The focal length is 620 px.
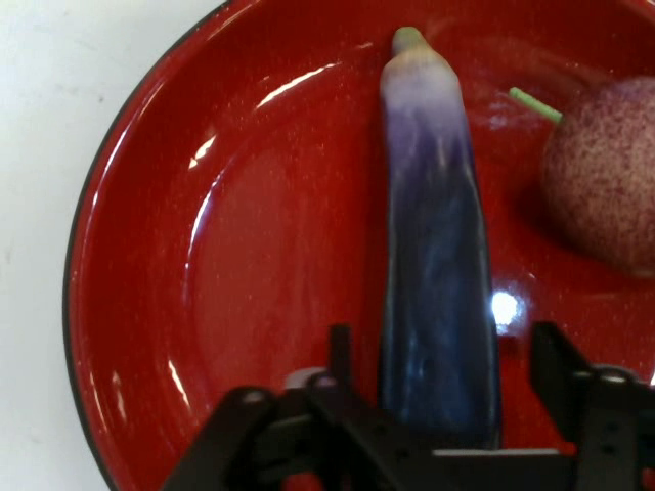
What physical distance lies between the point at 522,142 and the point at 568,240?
0.136 feet

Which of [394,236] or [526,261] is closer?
[394,236]

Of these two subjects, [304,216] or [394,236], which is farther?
[304,216]

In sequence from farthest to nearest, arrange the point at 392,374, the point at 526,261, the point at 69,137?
1. the point at 69,137
2. the point at 526,261
3. the point at 392,374

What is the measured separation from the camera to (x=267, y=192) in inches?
9.72

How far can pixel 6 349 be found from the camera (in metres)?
0.247

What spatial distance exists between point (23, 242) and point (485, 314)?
0.186 meters

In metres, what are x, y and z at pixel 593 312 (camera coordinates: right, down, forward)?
(0.095, 0.024, 0.225)

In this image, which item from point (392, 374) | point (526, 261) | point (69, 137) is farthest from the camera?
point (69, 137)

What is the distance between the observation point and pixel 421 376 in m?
0.191

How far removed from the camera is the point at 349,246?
23.9 cm

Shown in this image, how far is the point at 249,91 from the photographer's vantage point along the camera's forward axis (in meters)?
0.247

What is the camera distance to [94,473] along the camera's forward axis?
0.767 ft

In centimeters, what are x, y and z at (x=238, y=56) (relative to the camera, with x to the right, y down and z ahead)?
(-3.4, -7.2, 23.6)

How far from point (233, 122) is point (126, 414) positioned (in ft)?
0.384

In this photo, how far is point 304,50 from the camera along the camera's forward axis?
246 millimetres

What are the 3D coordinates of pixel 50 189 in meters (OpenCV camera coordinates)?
(-0.115, -0.023, 0.260)

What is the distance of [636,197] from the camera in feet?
0.600

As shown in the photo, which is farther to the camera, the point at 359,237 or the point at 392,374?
the point at 359,237

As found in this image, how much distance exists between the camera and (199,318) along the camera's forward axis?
238 mm

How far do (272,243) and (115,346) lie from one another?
0.068 m

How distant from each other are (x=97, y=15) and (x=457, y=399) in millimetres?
222

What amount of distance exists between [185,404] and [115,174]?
8.7cm
